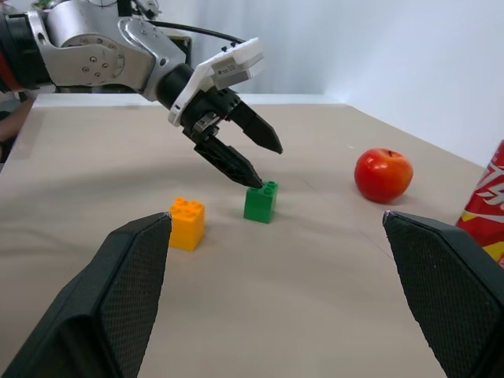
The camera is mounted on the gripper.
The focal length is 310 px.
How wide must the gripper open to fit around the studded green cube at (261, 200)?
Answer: I'd say 3.2 cm.
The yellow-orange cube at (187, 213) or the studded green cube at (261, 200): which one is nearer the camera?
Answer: The yellow-orange cube, by the look of it.
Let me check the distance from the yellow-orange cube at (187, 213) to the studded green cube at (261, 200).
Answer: It comes to 8.9 cm.
